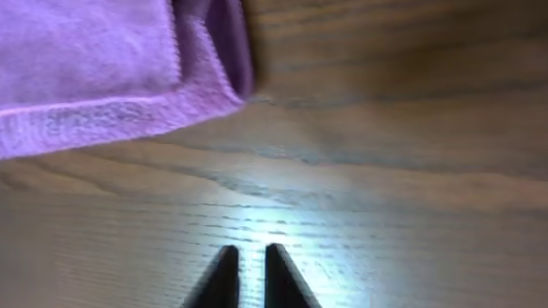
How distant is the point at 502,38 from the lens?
126mm

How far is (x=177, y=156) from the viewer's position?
17.8 centimetres

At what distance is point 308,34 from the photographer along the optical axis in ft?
0.48

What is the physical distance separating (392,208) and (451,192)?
0.077ft

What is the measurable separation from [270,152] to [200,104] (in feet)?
0.13

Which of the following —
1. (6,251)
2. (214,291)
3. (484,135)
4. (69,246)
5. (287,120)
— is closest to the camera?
(214,291)

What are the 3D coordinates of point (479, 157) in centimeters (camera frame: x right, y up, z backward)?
(7.8, -0.1, -13.6)

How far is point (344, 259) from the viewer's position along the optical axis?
16.2cm

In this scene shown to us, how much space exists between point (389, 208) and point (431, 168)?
2.4 cm

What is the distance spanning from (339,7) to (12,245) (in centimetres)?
27.6

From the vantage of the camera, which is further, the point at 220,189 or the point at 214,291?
the point at 220,189

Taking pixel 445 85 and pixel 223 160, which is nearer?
pixel 445 85

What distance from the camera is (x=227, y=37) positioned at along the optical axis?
5.81 inches

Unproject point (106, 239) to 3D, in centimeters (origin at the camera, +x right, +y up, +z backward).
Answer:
(-10.5, -5.4, -20.8)

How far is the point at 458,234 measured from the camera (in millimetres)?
144

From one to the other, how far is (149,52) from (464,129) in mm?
141

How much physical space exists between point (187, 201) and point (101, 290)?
10.1cm

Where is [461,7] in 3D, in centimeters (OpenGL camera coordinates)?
(6.8, 5.3, -12.7)

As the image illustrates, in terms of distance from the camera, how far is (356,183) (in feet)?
0.50

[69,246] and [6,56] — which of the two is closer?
[6,56]

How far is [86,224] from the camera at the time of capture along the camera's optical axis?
211mm

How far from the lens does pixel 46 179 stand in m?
0.21

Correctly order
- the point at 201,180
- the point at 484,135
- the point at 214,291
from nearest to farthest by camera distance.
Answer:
the point at 214,291, the point at 484,135, the point at 201,180
